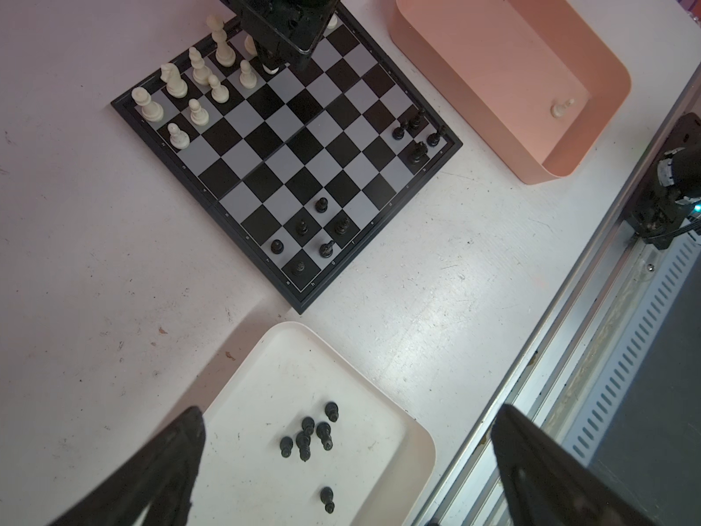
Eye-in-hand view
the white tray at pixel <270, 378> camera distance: 11.0 in
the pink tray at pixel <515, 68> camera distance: 14.9 in
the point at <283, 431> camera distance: 10.9 in
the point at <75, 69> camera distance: 11.0 in
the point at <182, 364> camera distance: 10.6 in
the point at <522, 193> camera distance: 14.3 in
